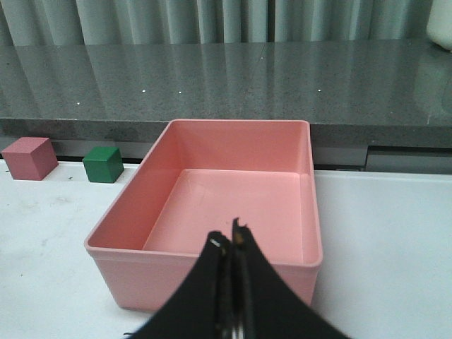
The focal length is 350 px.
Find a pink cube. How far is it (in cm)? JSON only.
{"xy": [30, 158], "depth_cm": 63.8}
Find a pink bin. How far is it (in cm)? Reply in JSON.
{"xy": [209, 172], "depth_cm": 64.4}
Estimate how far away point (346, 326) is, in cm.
37.3
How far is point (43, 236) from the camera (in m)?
0.527
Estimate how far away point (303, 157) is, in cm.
55.8
